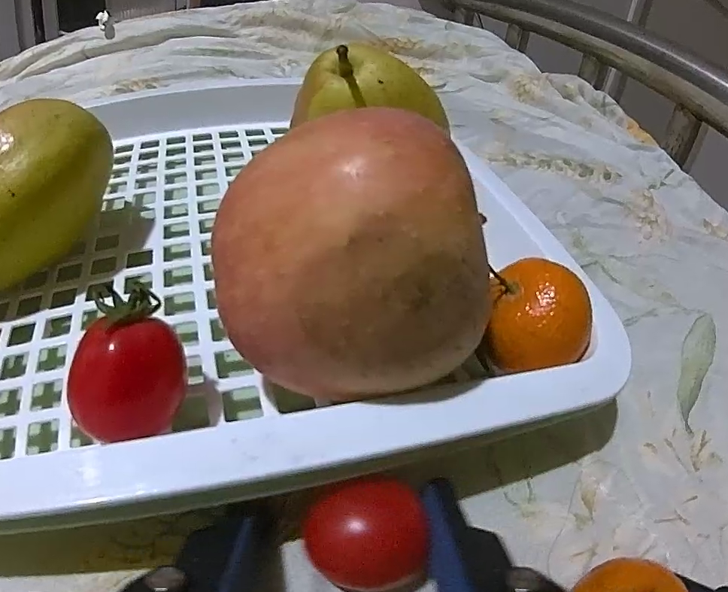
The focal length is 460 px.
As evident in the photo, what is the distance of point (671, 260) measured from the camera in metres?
0.235

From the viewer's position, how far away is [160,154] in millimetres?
230

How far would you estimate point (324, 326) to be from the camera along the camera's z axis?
0.093 metres

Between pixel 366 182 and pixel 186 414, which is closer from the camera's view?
pixel 366 182

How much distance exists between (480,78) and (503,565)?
1.527 ft

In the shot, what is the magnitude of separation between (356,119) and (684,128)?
0.411m

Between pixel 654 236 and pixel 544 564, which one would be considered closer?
pixel 544 564

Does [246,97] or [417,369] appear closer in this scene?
[417,369]

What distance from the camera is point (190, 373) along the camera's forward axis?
0.133m

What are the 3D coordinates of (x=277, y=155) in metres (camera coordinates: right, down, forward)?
(-0.019, -0.033, 0.101)

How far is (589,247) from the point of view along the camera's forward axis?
220 mm

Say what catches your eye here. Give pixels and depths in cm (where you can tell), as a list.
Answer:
- small tomato (125,374): 9.6 cm
- loose red tomato (364,536): 9.0 cm
- loose mandarin (634,589): 8.0 cm
- white slotted tray (200,480): 8.3 cm
- big apple (349,253): 8.9 cm
- metal rail (723,80)

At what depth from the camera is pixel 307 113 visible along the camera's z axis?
0.572ft

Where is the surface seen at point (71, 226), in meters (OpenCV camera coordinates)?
(-0.108, -0.030, 0.148)

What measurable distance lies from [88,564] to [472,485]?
0.365 ft

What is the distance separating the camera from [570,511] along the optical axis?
123mm

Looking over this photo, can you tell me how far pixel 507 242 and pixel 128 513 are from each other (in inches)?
6.54

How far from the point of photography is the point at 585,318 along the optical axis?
134 mm
